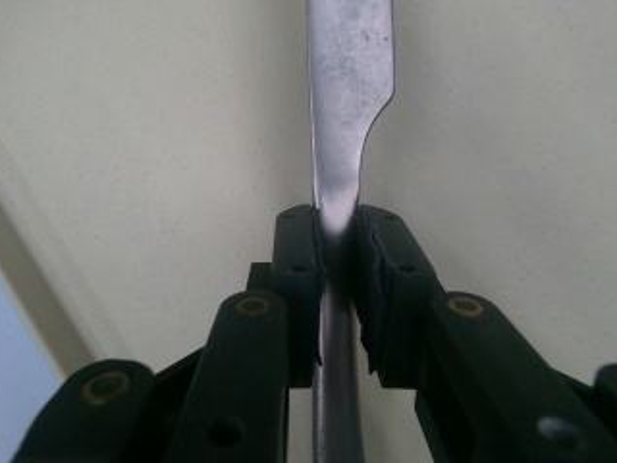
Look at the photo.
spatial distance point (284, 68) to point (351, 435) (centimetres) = 10.9
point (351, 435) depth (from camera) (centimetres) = 9.1
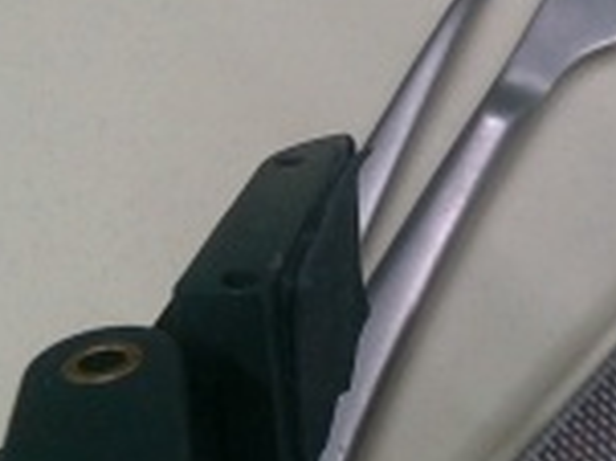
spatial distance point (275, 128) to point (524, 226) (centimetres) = 5.6
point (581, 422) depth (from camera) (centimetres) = 15.5
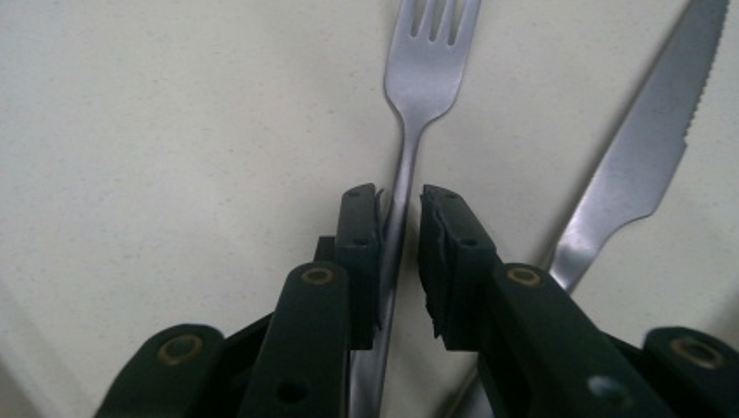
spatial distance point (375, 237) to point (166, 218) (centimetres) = 6.9
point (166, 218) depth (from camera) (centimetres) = 11.0
